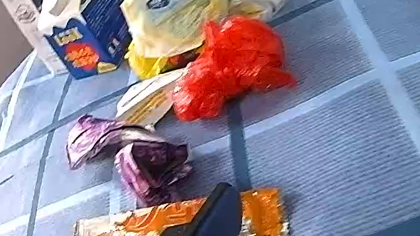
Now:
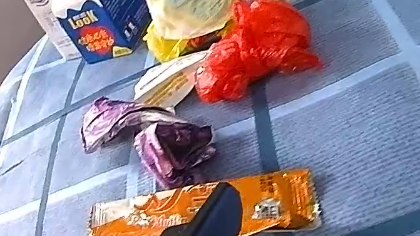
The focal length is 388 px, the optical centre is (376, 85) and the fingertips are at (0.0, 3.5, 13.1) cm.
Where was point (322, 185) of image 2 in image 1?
[291, 204]
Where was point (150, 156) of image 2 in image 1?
[128, 175]
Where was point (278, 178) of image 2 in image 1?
[249, 197]
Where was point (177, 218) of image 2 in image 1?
[154, 234]
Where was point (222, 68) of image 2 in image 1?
[197, 87]
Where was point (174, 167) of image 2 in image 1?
[150, 186]
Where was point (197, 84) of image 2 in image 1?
[174, 102]
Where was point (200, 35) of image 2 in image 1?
[179, 53]
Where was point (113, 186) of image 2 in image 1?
[97, 202]
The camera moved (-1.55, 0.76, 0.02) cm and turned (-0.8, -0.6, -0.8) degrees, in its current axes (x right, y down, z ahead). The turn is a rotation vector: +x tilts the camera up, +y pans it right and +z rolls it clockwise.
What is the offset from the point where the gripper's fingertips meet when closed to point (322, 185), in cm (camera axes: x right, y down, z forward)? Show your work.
In image 1: (291, 204)
Lens distortion: too large to triangulate
Estimated depth ≈ 19.7 cm
Right of the camera ≈ -2.9 cm
Down from the camera ≈ 5.2 cm
Offset = (right, down, depth) − fingertips = (-2.9, 5.2, 19.7) − (0.0, 3.5, 13.1) = (-2.9, 1.7, 6.6) cm
Between the fingers? no
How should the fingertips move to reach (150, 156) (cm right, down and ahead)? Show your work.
In image 1: (128, 175)
Lens distortion: too large to triangulate
Estimated depth ≈ 19.3 cm
Right of the camera ≈ -13.1 cm
Down from the camera ≈ 4.1 cm
Offset = (right, down, depth) − fingertips = (-13.1, 4.1, 19.3) − (0.0, 3.5, 13.1) = (-13.1, 0.6, 6.2) cm
Between the fingers? no
